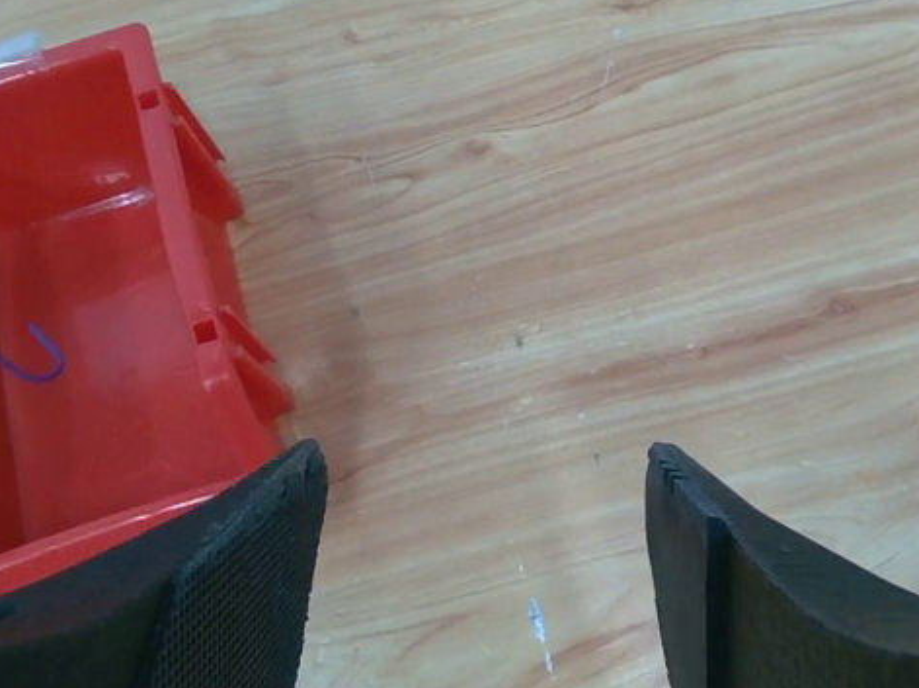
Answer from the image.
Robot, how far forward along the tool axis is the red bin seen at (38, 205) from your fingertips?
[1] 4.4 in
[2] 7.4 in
[2] 7.4 in
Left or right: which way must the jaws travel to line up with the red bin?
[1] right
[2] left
[2] left
